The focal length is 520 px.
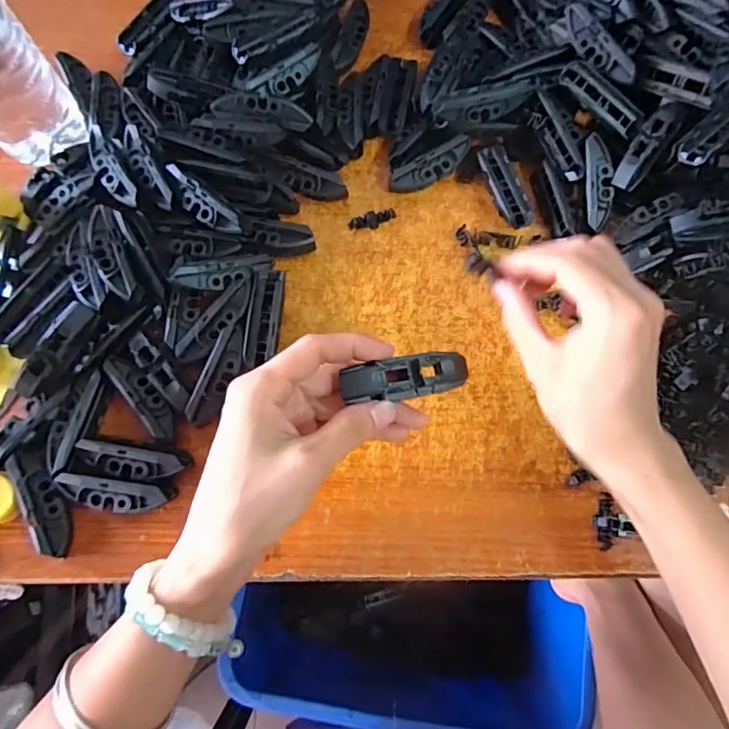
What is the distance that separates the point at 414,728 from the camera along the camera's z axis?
55.9 centimetres

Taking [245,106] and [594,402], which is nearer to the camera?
[594,402]

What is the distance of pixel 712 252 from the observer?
13.23 inches

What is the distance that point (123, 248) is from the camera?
13.94 inches

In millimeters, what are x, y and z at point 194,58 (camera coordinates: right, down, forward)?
(-136, -247, 422)

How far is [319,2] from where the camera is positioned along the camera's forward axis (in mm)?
437

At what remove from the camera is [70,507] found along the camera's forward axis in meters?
0.34

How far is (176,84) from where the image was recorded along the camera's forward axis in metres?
0.39

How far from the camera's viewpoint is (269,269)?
37.6cm

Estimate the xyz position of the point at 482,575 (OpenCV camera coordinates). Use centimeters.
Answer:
(7.5, 13.2, 32.3)

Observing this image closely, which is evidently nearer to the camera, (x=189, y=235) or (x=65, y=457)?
(x=65, y=457)

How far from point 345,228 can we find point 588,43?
222mm

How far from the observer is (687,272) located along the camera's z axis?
0.34m

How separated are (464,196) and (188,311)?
0.738 ft

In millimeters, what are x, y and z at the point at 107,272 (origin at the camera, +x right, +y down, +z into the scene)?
(-170, -61, 350)

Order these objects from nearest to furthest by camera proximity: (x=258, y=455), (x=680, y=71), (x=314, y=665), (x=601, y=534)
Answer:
(x=258, y=455), (x=601, y=534), (x=680, y=71), (x=314, y=665)

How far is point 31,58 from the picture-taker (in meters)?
0.35

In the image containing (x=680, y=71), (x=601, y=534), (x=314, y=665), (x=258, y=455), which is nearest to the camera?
(x=258, y=455)

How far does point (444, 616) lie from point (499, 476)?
0.54 metres

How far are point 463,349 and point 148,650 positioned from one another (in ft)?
0.83

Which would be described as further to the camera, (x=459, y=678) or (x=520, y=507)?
(x=459, y=678)

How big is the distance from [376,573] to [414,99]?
353mm

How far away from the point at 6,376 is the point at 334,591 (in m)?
0.55
